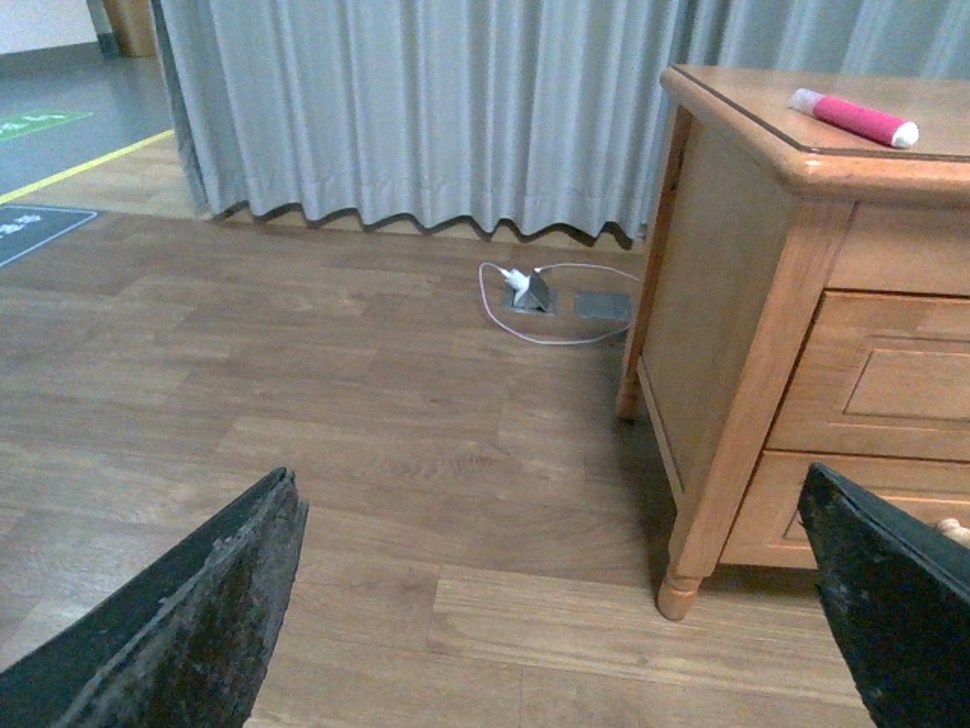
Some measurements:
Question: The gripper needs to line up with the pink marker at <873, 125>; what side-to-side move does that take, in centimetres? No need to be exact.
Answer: 25 centimetres right, more or less.

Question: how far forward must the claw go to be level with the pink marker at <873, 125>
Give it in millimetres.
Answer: 344 millimetres from the fingertips.

